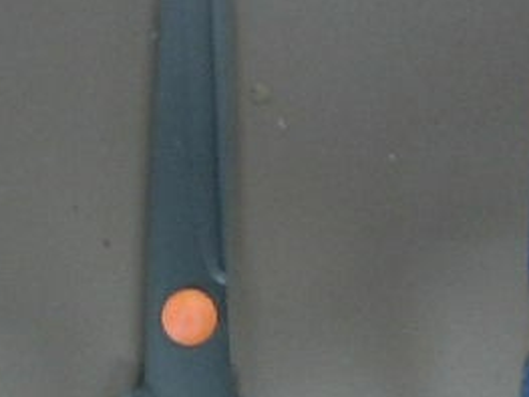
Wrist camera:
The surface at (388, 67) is 0.000 m above the table.
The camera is 0.169 m above the table.
